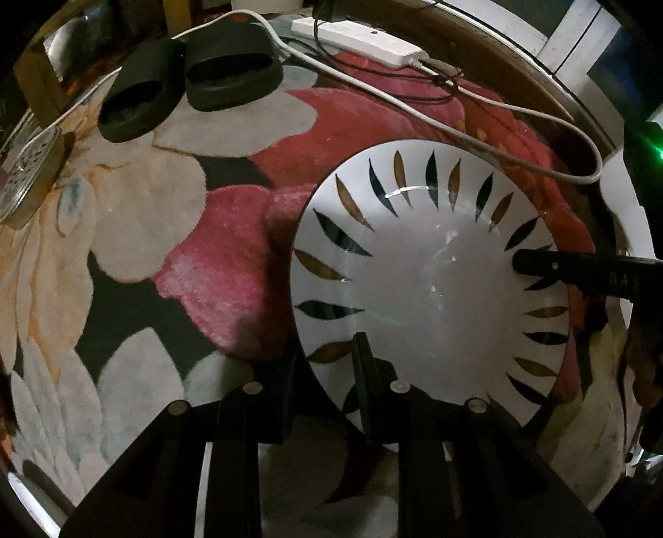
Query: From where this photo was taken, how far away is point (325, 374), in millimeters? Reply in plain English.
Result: The depth of point (325, 374) is 106 mm.
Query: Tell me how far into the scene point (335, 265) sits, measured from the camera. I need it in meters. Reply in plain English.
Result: Point (335, 265) has a depth from the camera of 0.138 m.
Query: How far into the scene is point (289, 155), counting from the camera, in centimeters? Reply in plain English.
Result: The range from the camera to point (289, 155) is 16.9 cm.
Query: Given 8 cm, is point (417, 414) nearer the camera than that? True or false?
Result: True.
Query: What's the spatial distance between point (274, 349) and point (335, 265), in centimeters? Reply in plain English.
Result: Measured point to point, point (274, 349) and point (335, 265) are 5.6 cm apart.
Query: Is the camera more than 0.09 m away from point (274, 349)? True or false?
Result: True.
